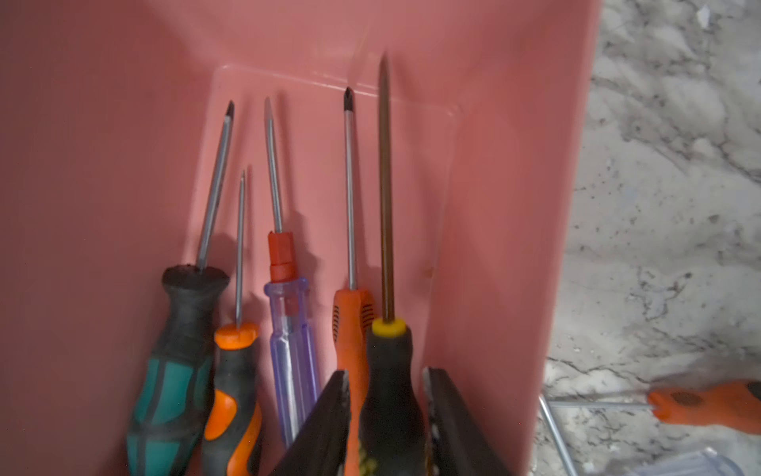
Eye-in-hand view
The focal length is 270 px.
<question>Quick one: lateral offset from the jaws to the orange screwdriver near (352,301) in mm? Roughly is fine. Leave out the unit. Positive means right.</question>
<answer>-14</answer>
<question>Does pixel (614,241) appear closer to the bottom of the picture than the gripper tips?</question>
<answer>no</answer>
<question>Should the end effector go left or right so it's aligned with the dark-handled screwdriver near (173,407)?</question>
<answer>left</answer>
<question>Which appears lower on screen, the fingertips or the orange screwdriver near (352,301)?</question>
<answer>the fingertips</answer>
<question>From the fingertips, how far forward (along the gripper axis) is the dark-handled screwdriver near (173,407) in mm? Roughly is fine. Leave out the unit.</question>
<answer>9</answer>
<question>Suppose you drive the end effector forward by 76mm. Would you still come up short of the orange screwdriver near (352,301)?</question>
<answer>no</answer>
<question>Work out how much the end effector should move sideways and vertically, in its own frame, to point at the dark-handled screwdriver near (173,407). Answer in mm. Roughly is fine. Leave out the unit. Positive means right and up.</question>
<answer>(-91, -25)</answer>
